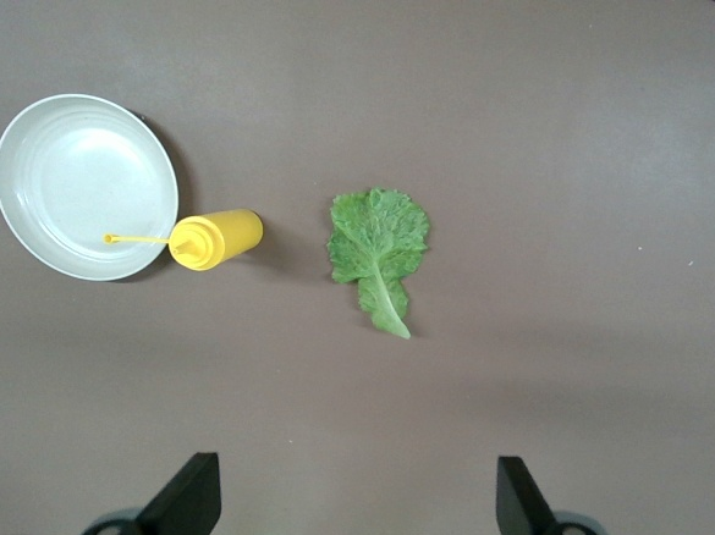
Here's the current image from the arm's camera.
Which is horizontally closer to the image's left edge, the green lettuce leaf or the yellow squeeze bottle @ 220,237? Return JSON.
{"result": "the yellow squeeze bottle"}
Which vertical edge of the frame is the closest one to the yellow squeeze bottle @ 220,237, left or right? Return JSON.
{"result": "left"}
